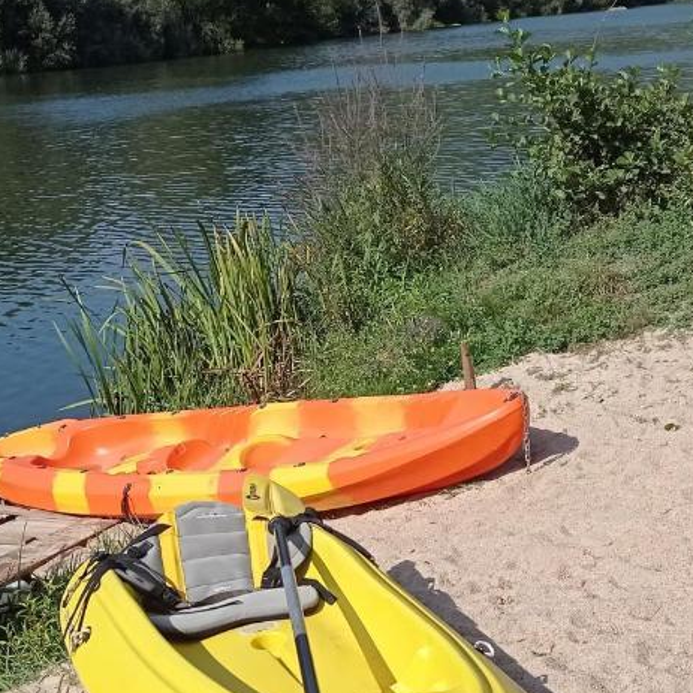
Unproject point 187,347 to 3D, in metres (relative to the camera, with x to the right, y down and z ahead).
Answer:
(-1.14, 0.01, 9.16)

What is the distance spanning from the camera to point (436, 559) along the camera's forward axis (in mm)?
5810

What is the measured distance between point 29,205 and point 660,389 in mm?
15179

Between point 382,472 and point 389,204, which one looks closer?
point 382,472

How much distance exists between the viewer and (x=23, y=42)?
2083 inches

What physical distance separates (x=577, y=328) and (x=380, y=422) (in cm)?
173

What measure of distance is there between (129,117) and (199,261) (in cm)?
1916

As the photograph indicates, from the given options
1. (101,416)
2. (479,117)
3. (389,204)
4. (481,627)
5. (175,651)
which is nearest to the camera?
(175,651)

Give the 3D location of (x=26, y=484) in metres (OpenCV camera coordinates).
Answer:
(-1.81, 0.78, 7.24)

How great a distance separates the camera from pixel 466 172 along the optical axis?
1722 cm

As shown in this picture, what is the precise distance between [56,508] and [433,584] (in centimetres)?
256

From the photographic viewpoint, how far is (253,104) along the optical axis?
33766 millimetres

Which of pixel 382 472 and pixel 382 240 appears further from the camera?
pixel 382 240

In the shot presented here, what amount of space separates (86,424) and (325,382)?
5.23ft

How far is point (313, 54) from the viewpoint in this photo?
178 ft

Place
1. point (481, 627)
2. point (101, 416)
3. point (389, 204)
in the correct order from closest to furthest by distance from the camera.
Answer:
point (481, 627), point (101, 416), point (389, 204)

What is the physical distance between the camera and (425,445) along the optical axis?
6.36 meters

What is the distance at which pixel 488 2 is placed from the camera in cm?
7633

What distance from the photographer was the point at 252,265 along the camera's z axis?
902cm

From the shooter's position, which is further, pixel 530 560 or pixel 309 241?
pixel 309 241

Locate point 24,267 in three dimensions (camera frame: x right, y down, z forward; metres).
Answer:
(-4.07, -1.01, 16.22)

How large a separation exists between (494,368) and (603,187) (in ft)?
8.81

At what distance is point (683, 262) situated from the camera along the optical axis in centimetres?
891
